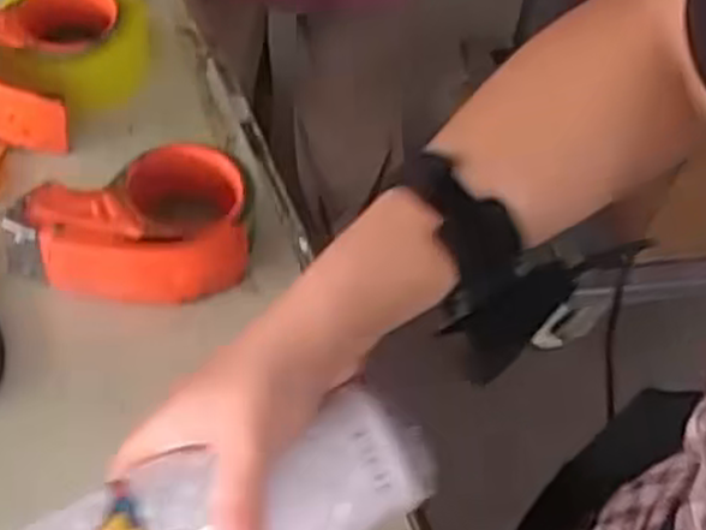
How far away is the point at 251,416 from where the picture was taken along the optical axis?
416 millimetres

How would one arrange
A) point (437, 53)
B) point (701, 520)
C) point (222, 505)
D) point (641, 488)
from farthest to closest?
point (437, 53)
point (641, 488)
point (222, 505)
point (701, 520)

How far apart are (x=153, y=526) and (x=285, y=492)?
0.192 ft

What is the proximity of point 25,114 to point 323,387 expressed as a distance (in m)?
0.352

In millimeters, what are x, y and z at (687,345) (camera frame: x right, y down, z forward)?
(219, 51, 699)

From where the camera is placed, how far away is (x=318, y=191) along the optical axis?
179.7 cm

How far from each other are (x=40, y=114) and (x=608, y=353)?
0.429m

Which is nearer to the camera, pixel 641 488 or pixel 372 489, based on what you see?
pixel 372 489

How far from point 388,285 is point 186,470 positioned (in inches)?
4.81

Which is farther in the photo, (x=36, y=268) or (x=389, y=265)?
(x=36, y=268)

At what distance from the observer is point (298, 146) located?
1.712 meters

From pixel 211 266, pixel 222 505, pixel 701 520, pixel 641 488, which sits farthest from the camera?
pixel 211 266

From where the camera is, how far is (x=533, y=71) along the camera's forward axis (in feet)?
1.503

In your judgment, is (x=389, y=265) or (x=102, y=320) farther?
(x=102, y=320)

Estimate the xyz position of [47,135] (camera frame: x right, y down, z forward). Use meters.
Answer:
(-0.223, -0.094, 0.678)

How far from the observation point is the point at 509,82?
0.462 m

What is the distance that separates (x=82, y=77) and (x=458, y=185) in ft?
1.210

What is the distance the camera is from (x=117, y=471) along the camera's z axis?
45.8 cm

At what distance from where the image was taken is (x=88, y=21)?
74.4 cm

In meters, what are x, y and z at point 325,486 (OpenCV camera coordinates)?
(-0.013, 0.095, 0.434)

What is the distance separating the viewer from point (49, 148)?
689mm

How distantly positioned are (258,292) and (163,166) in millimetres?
106

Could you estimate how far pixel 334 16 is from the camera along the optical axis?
1495 millimetres
